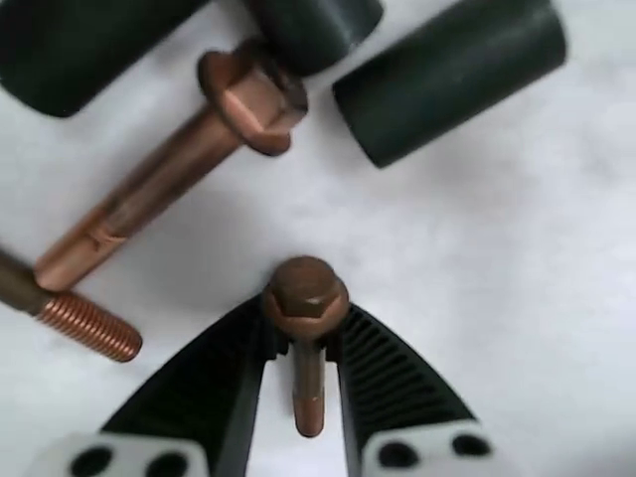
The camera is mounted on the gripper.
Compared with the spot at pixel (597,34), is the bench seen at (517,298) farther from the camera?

Yes.

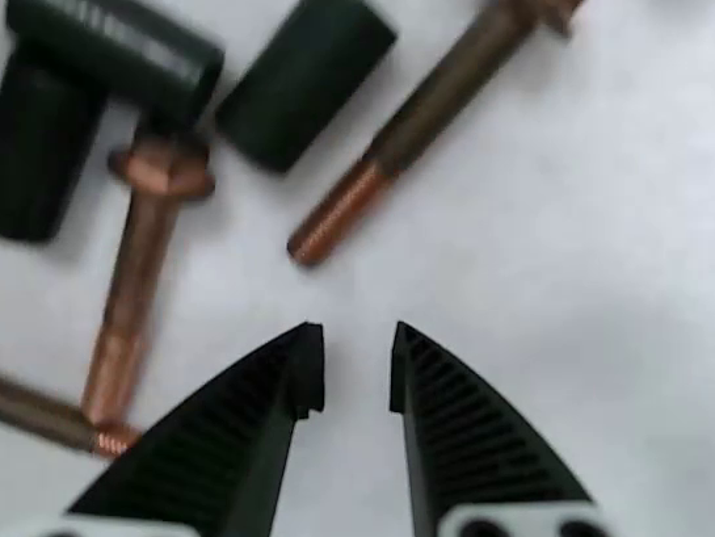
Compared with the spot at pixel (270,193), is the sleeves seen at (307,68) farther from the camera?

No.

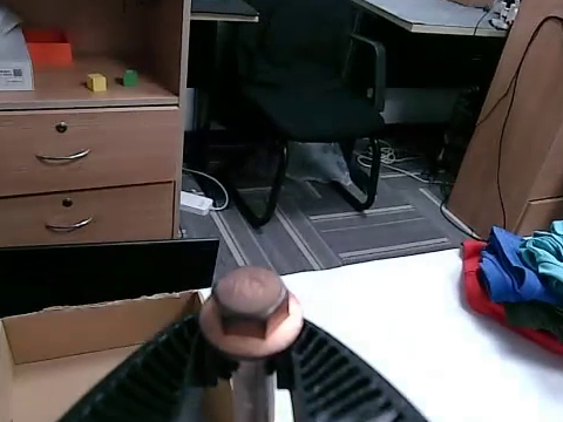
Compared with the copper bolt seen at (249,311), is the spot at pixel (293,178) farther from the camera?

Yes.

